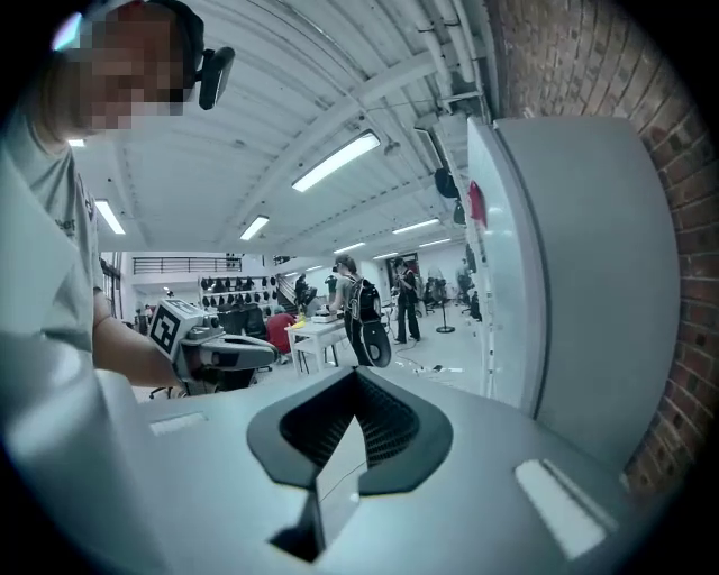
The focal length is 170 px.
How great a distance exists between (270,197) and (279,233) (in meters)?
1.442

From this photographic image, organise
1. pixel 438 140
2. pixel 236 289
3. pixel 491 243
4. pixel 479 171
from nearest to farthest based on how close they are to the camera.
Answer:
pixel 479 171 < pixel 491 243 < pixel 438 140 < pixel 236 289

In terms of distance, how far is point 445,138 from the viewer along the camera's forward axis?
74.5 cm

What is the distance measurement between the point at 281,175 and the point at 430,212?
12.110 feet

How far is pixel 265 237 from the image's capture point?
378.7 cm

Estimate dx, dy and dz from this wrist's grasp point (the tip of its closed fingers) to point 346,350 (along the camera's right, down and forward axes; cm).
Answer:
(-19.3, 117.1, 296.1)

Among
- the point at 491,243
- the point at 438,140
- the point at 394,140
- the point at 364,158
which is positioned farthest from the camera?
the point at 364,158

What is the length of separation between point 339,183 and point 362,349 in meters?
2.556

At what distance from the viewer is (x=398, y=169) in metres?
2.324

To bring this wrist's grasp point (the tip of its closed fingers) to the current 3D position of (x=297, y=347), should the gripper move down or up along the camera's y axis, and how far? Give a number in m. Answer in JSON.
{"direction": "down", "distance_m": 0.680}

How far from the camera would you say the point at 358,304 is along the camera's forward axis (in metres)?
1.630

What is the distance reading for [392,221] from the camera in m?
4.246

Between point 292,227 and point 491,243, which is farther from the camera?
point 292,227

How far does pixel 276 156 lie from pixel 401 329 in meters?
3.396

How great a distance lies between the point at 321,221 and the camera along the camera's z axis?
4042 millimetres

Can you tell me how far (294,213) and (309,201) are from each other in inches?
22.30

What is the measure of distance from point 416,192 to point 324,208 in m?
1.870

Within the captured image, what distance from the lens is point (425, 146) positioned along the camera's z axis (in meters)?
1.578

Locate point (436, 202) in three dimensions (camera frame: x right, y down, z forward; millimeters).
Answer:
(1840, -1935, 3516)

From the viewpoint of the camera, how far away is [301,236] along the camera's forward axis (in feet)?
14.248

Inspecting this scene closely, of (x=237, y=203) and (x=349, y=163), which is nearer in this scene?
(x=349, y=163)

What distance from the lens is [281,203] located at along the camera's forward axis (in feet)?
9.427

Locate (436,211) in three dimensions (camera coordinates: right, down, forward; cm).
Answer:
(209.3, -196.2, 405.1)

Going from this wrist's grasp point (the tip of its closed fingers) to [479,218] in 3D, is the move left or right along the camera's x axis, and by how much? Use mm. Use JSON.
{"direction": "right", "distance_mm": 436}

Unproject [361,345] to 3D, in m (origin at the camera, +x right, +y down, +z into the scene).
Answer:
(0.039, 0.600, 1.656)

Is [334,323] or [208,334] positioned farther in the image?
[334,323]

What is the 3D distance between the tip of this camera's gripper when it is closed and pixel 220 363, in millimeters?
183
